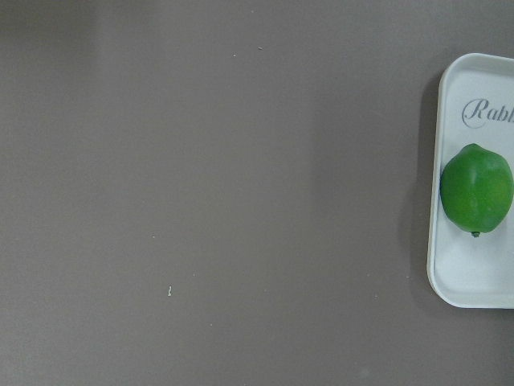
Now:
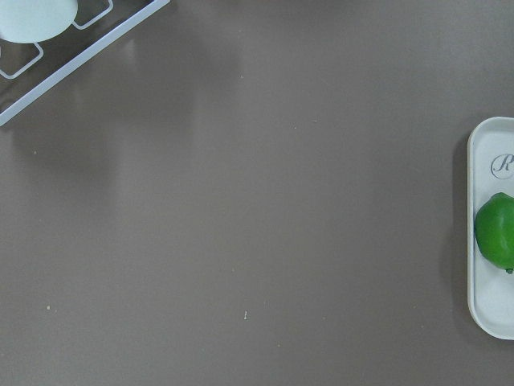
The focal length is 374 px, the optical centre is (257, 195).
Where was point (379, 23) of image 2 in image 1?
out of view
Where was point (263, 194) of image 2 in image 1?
[192, 140]
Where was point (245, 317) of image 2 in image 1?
[169, 292]
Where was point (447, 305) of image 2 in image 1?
[405, 271]
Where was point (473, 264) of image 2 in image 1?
[436, 225]
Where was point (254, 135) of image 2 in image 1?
[181, 63]
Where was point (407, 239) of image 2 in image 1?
[365, 197]
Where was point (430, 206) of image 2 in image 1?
[392, 158]
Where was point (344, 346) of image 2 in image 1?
[287, 321]
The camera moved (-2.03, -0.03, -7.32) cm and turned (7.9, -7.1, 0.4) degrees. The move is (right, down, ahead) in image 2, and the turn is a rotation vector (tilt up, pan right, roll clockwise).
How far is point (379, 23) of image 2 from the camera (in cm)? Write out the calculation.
Same point in image 1: out of view, so can't triangulate
Depth by eye: about 40.6 cm
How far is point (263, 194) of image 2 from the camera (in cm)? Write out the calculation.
Same point in image 1: (192, 140)
Lens distortion: small
Without the rotation = (192, 140) rotated by (-7.9, 7.1, -0.4) degrees = (239, 193)
Parallax in x = 239 - 263 = -24 px
Pixels from centre = 239 - 257 = -18 px
Depth = (focal length * move right - pixels from centre * move ahead) / parallax = (374 * (-2.03) - (-18) * (-7.32)) / (-24) = (-759.22 - 131.76) / (-24) = -890.98 / (-24) = 37.1 cm
